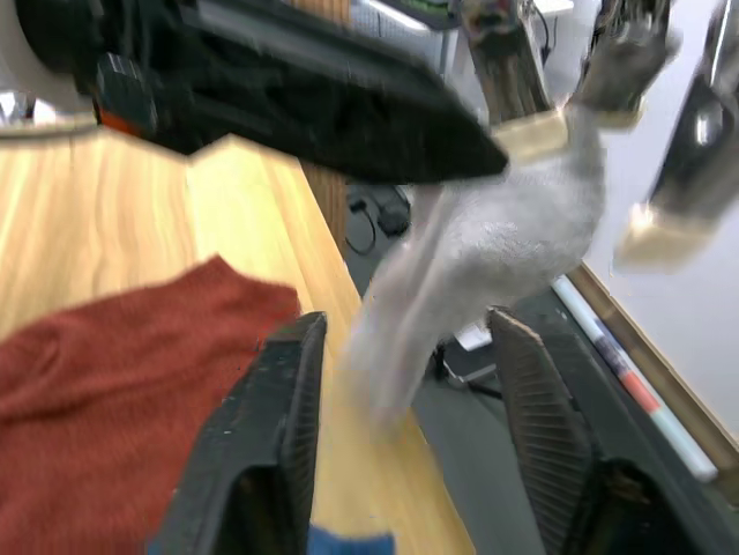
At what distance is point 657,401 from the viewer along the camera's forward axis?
0.97 meters

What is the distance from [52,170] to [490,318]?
46.1 centimetres

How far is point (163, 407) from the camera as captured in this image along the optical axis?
0.25 meters

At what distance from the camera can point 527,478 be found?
7.7cm

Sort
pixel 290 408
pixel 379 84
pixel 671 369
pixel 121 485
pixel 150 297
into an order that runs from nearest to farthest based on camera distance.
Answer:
pixel 290 408, pixel 379 84, pixel 121 485, pixel 150 297, pixel 671 369

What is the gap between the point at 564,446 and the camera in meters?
0.07

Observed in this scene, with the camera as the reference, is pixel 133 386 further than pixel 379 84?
Yes

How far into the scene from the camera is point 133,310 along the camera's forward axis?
11.59 inches

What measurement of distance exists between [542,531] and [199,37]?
110 mm

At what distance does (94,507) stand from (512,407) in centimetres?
21.9

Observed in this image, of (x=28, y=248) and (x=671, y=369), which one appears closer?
(x=28, y=248)

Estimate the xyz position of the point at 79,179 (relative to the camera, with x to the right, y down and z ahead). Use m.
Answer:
(-0.265, -0.087, 0.404)

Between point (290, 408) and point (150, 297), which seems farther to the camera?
point (150, 297)

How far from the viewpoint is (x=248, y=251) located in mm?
349

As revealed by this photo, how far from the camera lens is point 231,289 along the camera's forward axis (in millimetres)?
308

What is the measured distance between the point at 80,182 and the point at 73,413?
247mm

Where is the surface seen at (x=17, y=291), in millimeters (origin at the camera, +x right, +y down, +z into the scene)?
(-247, 12, 310)

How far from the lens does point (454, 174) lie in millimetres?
112

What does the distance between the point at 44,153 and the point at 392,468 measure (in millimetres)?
440

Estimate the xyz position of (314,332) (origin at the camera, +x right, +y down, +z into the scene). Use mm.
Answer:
(-10, 11, 83)

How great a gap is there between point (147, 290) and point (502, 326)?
0.28 metres

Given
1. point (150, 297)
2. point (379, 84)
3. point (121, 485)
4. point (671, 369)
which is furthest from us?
point (671, 369)

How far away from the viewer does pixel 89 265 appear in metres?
0.33
